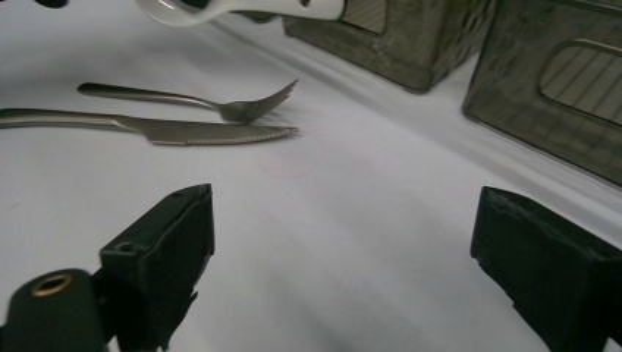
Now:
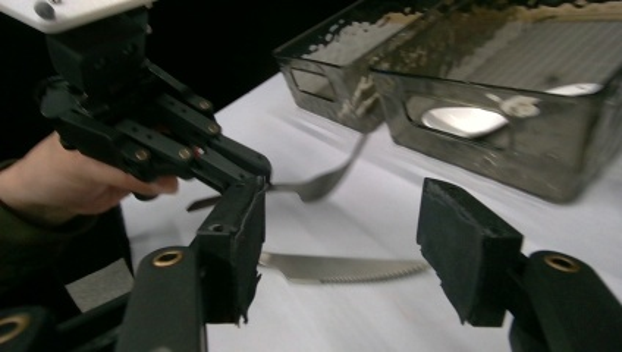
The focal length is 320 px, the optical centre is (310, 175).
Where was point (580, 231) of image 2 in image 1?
[424, 111]
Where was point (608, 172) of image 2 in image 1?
[453, 73]
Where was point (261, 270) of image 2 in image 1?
[120, 134]
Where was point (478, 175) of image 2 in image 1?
[356, 66]
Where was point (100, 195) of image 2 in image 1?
out of view
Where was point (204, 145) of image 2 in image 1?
out of view
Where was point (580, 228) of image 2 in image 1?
[425, 109]
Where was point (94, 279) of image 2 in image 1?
out of view
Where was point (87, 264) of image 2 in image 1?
out of view
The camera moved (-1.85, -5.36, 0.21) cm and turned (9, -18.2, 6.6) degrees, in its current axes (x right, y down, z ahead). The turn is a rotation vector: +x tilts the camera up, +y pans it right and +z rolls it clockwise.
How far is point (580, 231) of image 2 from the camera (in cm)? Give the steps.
Same point in image 1: (424, 111)
Lens distortion: small
Without the rotation = (424, 111) rotated by (-9, 18.2, -6.6) degrees = (546, 134)
Disparity in y = 134 - 231 = -97 px
Pixels from centre = 134 - 175 = -41 px
Depth = (focal length · move down - pixels from centre · move ahead) / disparity = (320 · (-5.36) - (-41) · 0.21) / (-97) = (-1715.2 - (-8.61)) / (-97) = -1706.59 / (-97) = 17.6 cm
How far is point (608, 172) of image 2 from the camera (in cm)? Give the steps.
Same point in image 1: (453, 73)
Lens distortion: small
Without the rotation = (453, 73) rotated by (-9, 18.2, -6.6) degrees = (576, 86)
Disparity in y = 86 - 172 = -86 px
Pixels from centre = 86 - 175 = -89 px
Depth = (focal length · move down - pixels from centre · move ahead) / disparity = (320 · (-5.36) - (-89) · 0.21) / (-86) = (-1715.2 - (-18.69)) / (-86) = -1696.51 / (-86) = 19.7 cm
